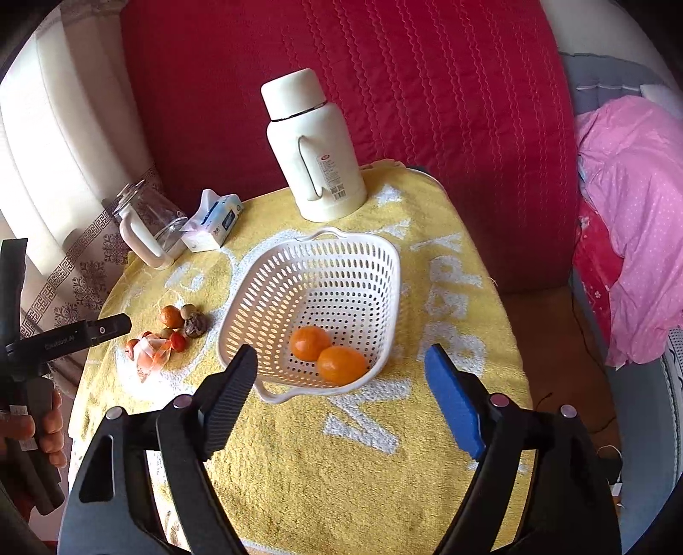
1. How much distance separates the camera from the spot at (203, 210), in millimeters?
roughly 499 millimeters
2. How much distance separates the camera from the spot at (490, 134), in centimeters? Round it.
roughly 66 centimeters
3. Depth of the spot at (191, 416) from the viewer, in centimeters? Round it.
roughly 7 centimeters
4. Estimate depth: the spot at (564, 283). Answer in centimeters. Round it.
roughly 88 centimeters
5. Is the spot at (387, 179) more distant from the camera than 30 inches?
nope
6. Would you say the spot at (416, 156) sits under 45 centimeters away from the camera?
nope
